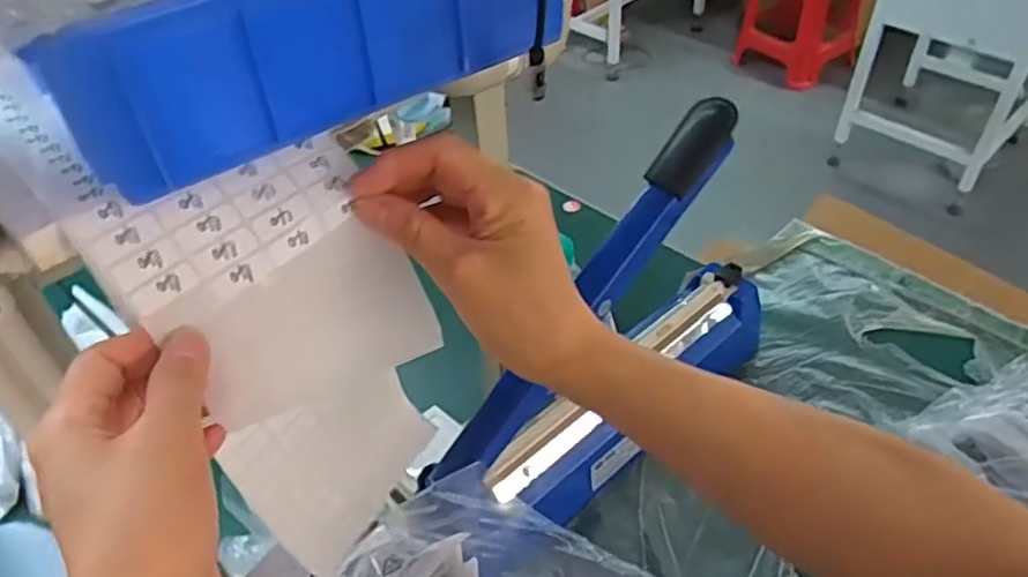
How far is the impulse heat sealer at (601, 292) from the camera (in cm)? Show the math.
Endpoints: (712, 98), (426, 486)
Physical size ~ 39.7 cm
Size in the image = sqrt((712 - 426)**2 + (486 - 98)**2) = 482 px
Focal length ~ 750 px
Distance from the camera = focal length * physical size / size in the image = 750 * 39.7 / 482 = 61.8 cm
